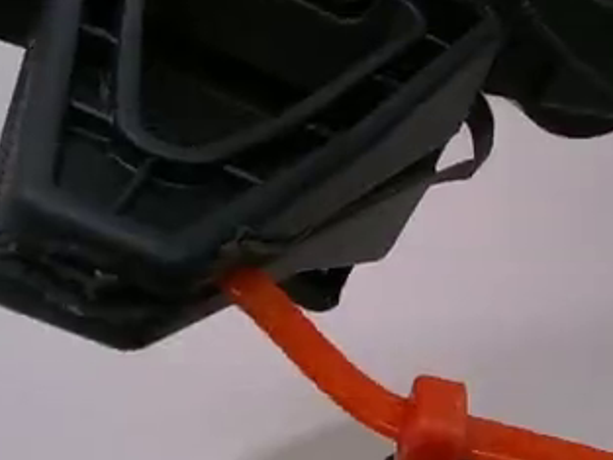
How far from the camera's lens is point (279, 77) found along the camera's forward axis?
11.7 cm

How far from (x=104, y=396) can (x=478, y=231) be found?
30.1 centimetres

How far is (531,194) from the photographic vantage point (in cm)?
62.2

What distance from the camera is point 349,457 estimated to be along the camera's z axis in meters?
0.44

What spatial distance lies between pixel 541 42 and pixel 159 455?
0.39 metres

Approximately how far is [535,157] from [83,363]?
411mm

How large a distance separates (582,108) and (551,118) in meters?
0.01

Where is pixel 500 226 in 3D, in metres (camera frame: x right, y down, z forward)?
(0.155, -0.003, 0.599)

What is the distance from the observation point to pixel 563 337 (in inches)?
18.72

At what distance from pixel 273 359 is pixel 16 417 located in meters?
0.18

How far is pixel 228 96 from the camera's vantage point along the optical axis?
0.12 m

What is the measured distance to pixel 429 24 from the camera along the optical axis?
0.11 meters

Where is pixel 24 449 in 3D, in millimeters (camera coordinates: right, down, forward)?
(-184, 145, 541)

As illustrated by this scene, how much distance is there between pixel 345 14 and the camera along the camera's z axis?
115 millimetres

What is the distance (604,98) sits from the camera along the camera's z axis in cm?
20.3

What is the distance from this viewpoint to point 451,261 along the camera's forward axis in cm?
57.9

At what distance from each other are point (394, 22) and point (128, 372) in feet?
1.65

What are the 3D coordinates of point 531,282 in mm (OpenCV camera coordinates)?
(160, 38, 528)
